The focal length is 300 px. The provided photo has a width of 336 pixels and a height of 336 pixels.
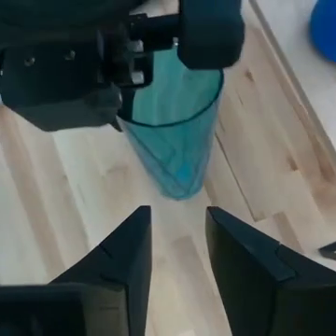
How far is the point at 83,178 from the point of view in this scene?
1.434ft

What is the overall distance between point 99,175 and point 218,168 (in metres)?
0.17

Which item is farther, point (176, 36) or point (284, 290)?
point (176, 36)

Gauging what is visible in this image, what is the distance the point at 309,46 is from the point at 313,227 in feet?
0.78

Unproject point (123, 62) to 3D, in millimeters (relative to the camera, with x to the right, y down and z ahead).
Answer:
(-21, -49, 140)

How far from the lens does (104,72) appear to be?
13.4cm

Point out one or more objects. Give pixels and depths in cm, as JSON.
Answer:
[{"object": "tumbler", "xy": [172, 132], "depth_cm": 21.5}]

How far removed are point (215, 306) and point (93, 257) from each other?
0.38 metres

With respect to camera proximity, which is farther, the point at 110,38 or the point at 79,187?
the point at 79,187

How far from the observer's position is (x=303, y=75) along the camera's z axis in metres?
0.30

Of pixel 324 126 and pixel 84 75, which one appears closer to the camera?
pixel 84 75

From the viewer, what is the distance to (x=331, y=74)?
0.977 feet

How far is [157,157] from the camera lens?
10.08 inches

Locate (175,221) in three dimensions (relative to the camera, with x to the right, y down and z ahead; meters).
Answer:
(0.009, 0.074, 0.424)

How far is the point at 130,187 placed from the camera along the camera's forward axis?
1.420ft

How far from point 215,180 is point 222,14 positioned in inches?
11.16

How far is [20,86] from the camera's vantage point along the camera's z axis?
134 mm

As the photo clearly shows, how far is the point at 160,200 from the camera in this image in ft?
1.41
